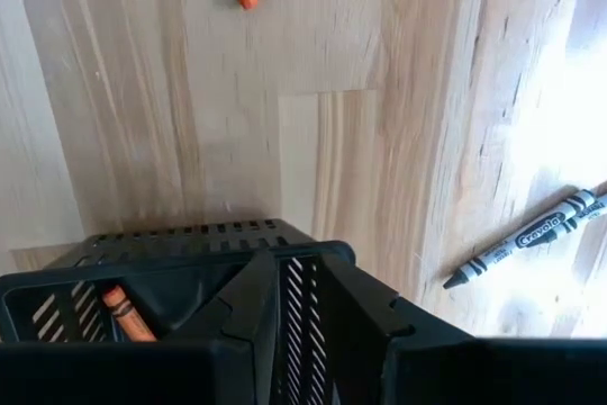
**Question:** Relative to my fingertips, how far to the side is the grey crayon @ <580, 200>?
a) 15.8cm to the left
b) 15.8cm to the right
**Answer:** b

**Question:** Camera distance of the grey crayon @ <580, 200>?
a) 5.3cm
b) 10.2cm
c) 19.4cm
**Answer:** c

